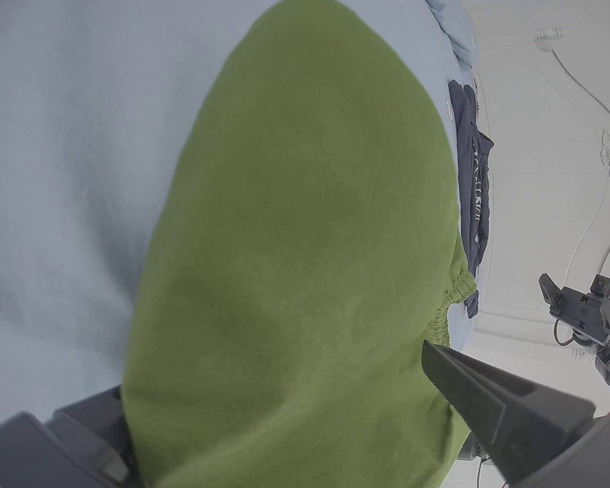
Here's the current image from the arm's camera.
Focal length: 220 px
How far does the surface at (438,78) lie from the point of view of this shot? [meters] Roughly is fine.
Somewhere near 0.26 m.

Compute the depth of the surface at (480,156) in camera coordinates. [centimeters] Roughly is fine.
That's 47 cm.

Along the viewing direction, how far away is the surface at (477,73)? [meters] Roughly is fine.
Looks like 0.66 m.

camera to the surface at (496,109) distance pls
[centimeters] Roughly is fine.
Maybe 61 cm.

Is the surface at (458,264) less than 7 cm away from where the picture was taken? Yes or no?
no

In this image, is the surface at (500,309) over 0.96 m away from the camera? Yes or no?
no

